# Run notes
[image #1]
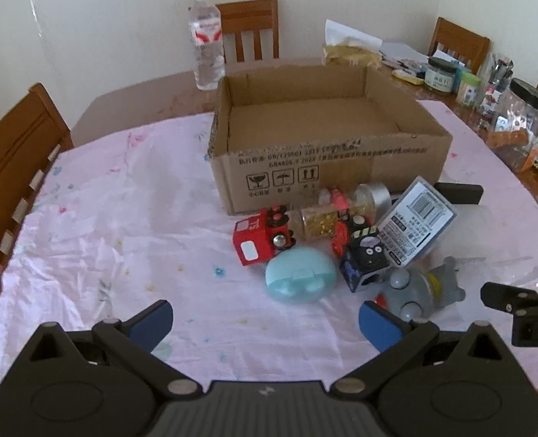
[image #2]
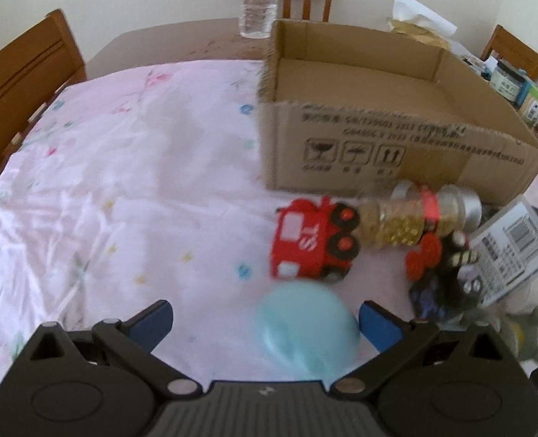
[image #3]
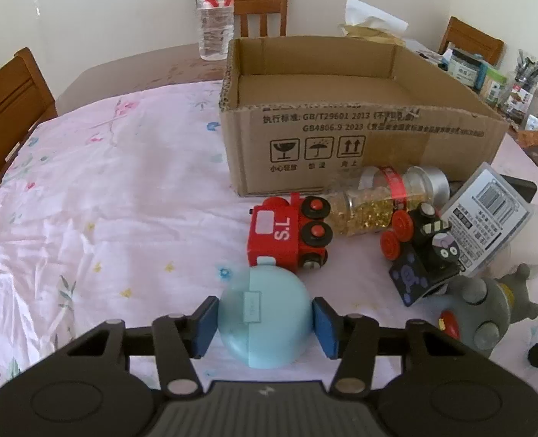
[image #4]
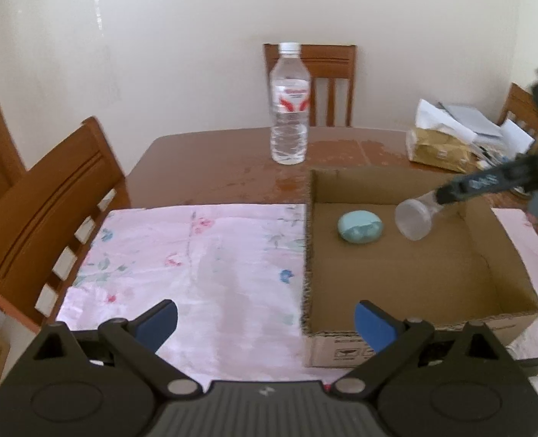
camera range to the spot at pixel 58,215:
40.1 centimetres
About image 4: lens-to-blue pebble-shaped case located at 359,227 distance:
33.6 centimetres
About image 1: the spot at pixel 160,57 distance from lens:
110.7 centimetres
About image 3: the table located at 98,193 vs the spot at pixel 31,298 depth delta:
7.1 centimetres
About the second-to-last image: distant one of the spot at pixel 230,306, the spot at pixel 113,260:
The spot at pixel 113,260
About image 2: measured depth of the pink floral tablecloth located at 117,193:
20.1 centimetres
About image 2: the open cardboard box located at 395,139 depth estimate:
16.5 centimetres
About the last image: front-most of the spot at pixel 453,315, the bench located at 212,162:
The spot at pixel 453,315
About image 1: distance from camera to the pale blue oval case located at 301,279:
21.9 centimetres
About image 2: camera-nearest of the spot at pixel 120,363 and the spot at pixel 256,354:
The spot at pixel 120,363
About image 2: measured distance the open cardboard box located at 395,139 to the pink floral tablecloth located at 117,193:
20.5 centimetres
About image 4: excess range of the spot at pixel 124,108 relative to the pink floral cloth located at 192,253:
85.5 centimetres
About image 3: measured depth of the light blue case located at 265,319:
12.5 centimetres
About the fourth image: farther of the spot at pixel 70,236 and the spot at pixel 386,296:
The spot at pixel 70,236
